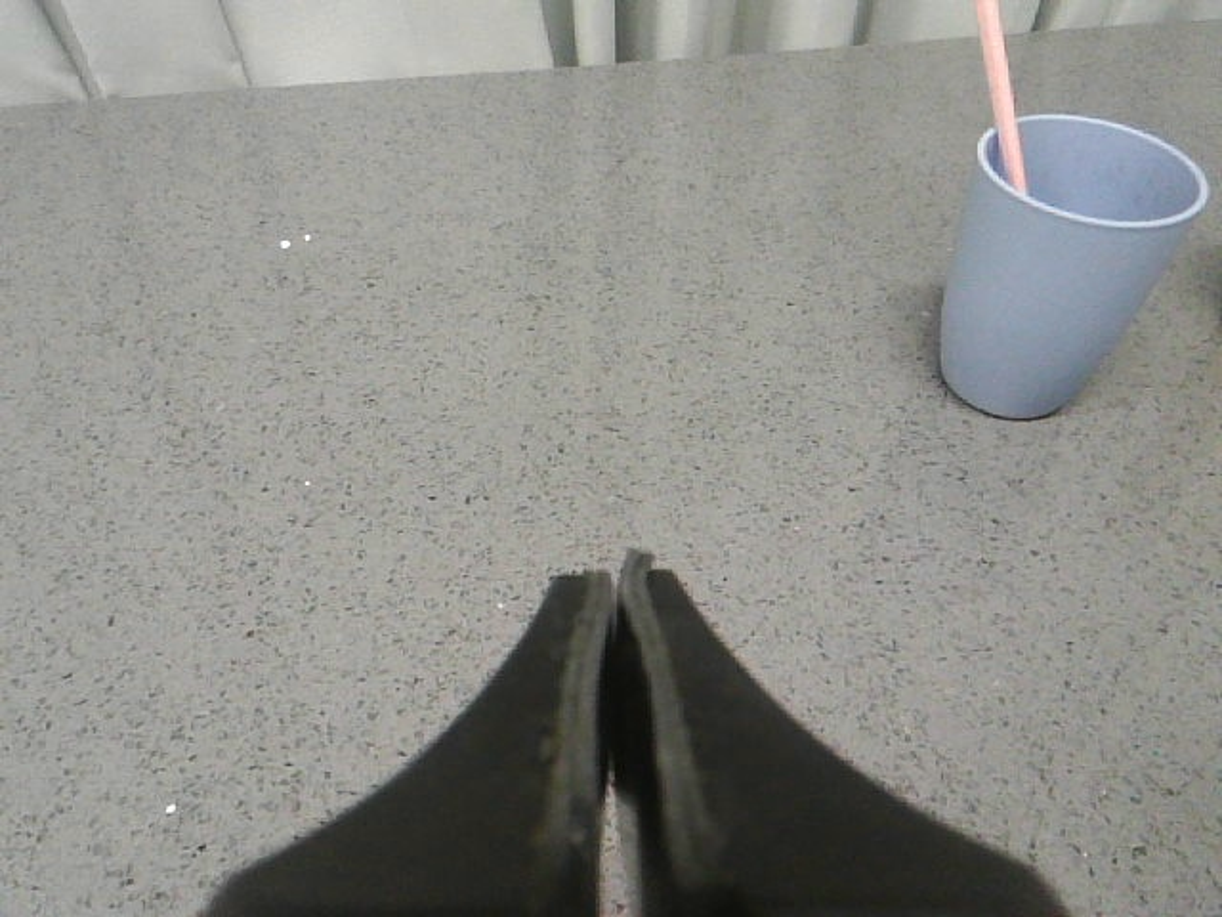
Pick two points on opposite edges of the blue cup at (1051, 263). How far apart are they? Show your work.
True size ≈ 7.2 cm
Edges: (965, 211), (1134, 314)
Apparent size = √((1134 − 965)² + (314 − 211)²) = 198 px
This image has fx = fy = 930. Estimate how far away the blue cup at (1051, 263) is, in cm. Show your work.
Distance = focal length × true size ÷ apparent size = 930 × 7.2 ÷ 198 = 33.8 cm
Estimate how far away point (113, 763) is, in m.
0.29
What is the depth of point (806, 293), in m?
0.46
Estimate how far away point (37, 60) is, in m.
0.56
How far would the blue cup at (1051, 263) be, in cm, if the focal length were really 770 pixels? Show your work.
Distance = focal length × true size ÷ apparent size = 770 × 7.2 ÷ 198 = 28.0 cm
